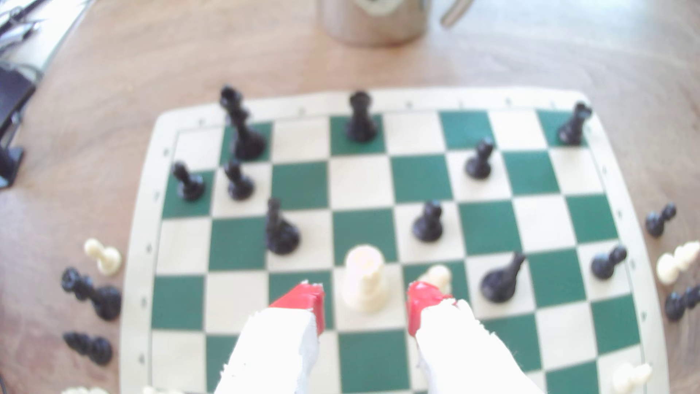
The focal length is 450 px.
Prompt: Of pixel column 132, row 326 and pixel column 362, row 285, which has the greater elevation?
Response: pixel column 362, row 285

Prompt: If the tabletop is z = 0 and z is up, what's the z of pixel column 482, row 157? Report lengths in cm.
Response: 1.9

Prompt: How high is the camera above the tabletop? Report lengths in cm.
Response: 23.6

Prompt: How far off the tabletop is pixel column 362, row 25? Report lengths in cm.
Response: 2.2

